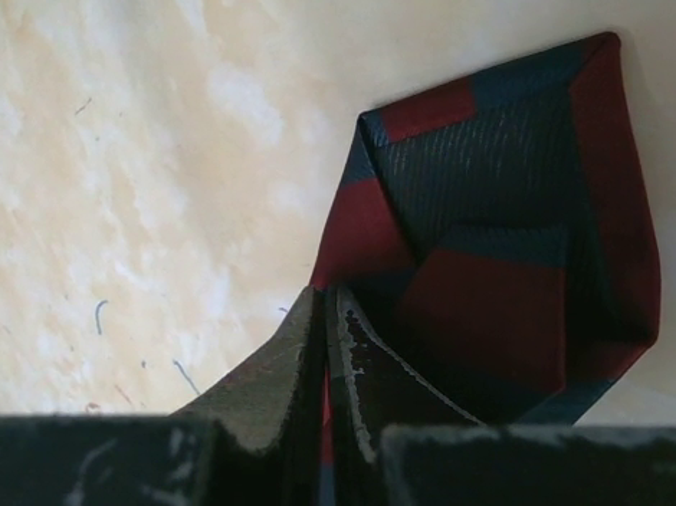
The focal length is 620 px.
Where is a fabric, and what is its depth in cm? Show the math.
Location: (486, 259)
Endpoints: (344, 295), (659, 287)
Apparent size = sqrt((659 - 344)^2 + (295 - 287)^2) = 315 px
Real size ≈ 6.2 cm
Depth = focal length * real size / apparent size = 620 * 6.2 / 315 = 12.2 cm
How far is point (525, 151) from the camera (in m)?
0.108
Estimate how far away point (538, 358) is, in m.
0.113
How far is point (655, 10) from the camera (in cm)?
9.2
